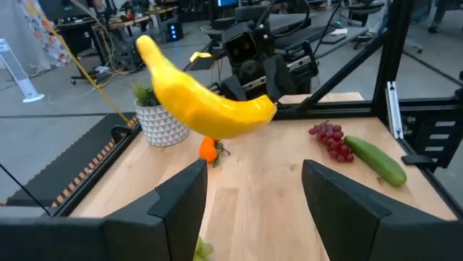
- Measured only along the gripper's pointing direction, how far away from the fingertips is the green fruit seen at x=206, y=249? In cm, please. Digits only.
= 17.7
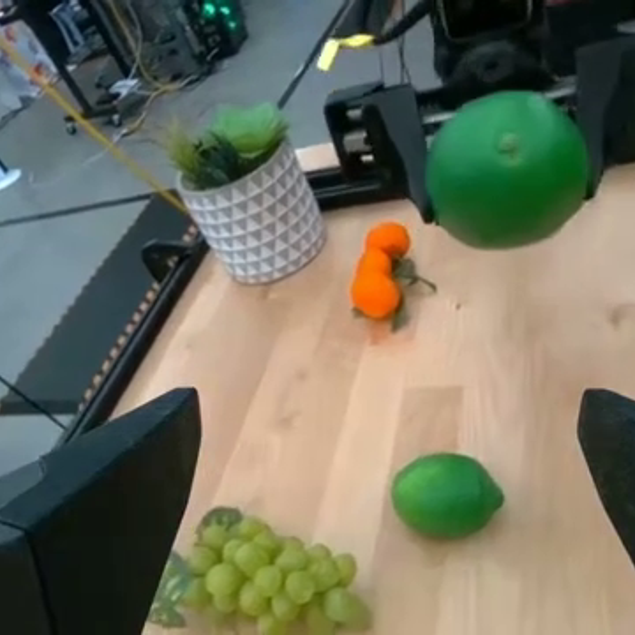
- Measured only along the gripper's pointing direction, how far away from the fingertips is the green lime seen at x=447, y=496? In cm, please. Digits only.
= 19.7
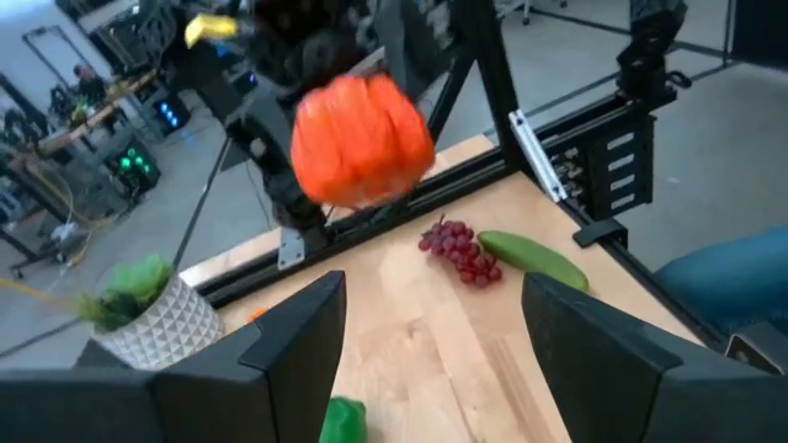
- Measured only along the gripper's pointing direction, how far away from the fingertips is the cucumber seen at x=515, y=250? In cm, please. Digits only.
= 36.3
